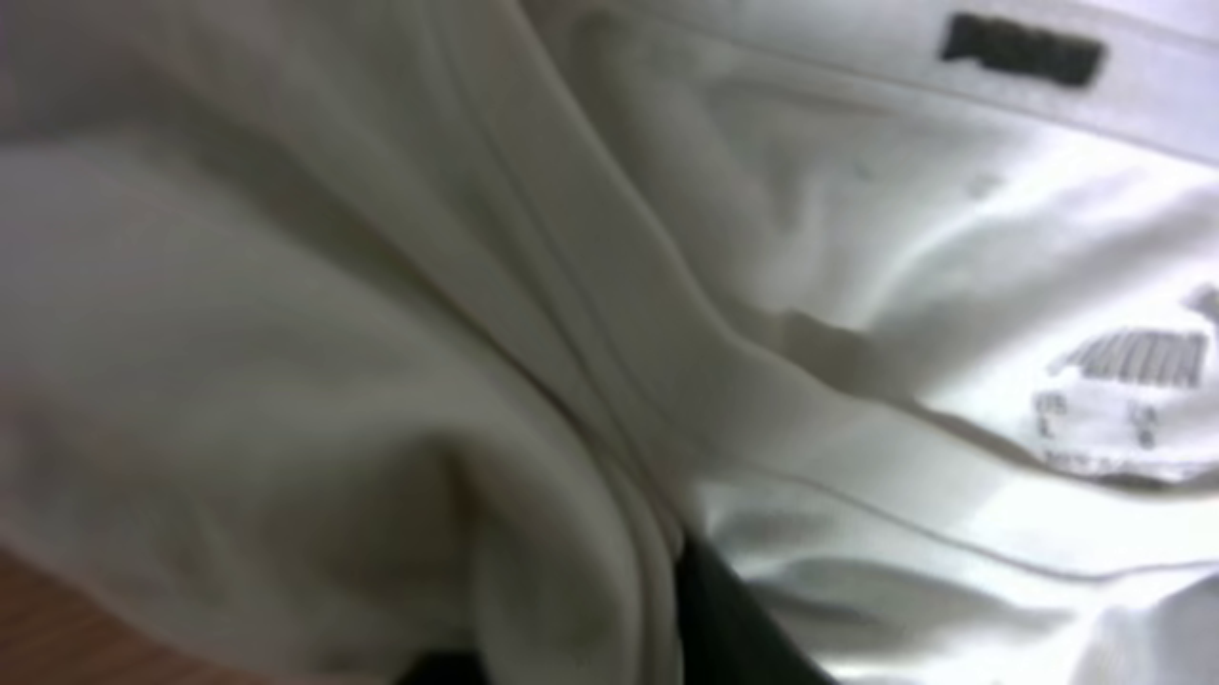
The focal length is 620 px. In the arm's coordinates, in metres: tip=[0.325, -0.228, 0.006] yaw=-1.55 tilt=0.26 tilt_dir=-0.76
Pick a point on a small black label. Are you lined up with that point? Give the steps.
Small black label: at (1014, 48)
Going straight down, the gripper lands at: (601, 536)
Offset right in the image ~ 0.064 m
Offset up in the image ~ 0.078 m
Image right, in the arm's axes = (cos(yaw), sin(yaw)) = (cos(-1.55), sin(-1.55)) = (0.021, -1.000)
Image up, in the arm's axes = (-sin(yaw), cos(yaw)) = (1.000, 0.021)
Move = offset right * image right + offset up * image up = 0.064 * (0.021, -1.000) + 0.078 * (1.000, 0.021) = (0.079, -0.062) m
Target = tip + move = (0.325, -0.228) + (0.079, -0.062) = (0.404, -0.290) m
Distance to move = sqrt(0.079**2 + (-0.062)**2) = 0.100 m
Lined up (within 0.02 m)? 0.100 >= 0.02, so no
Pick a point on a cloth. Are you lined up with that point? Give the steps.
Cloth: at (505, 284)
Going straight down, the gripper lands at: (601, 536)
Offset right in the image ~ -0.013 m
Offset up in the image ~ 0.041 m
Image right, in the arm's axes = (cos(yaw), sin(yaw)) = (cos(-1.55), sin(-1.55)) = (0.021, -1.000)
Image up, in the arm's axes = (-sin(yaw), cos(yaw)) = (1.000, 0.021)
Move = offset right * image right + offset up * image up = -0.013 * (0.021, -1.000) + 0.041 * (1.000, 0.021) = (0.041, 0.014) m
Target = tip + move = (0.325, -0.228) + (0.041, 0.014) = (0.366, -0.214) m
Distance to move = sqrt(0.041**2 + 0.014**2) = 0.043 m
Lined up (within 0.02 m)? 0.043 >= 0.02, so no
